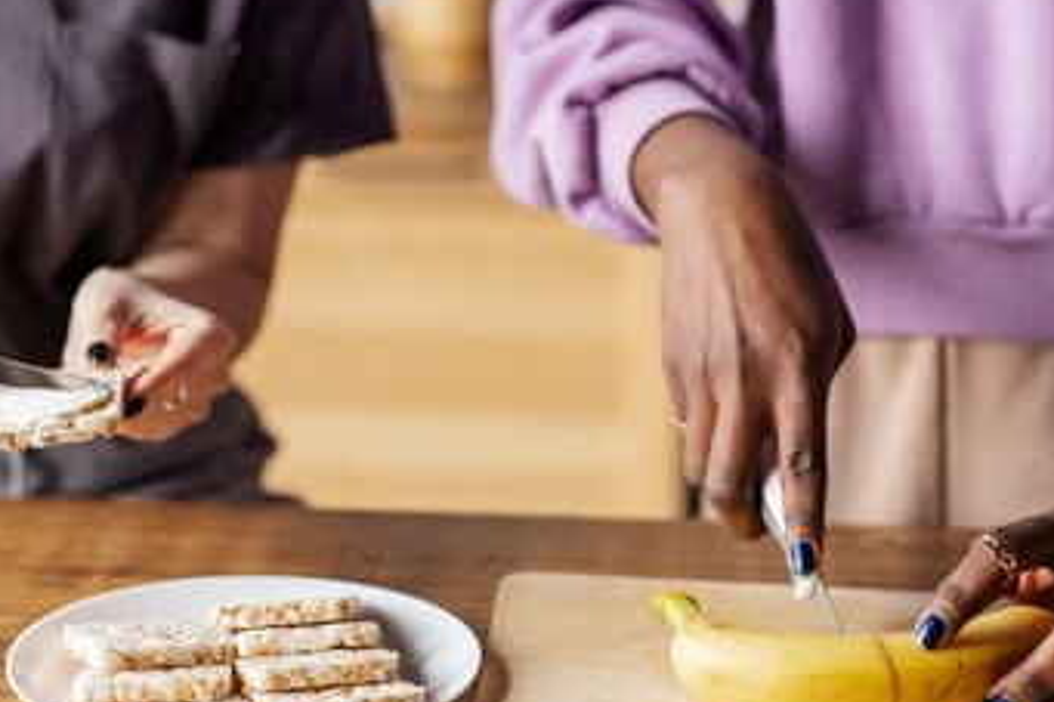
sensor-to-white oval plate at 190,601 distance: 1.75 m
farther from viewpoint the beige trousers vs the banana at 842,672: the beige trousers
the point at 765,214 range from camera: 1.77 m
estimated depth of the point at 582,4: 2.03 m
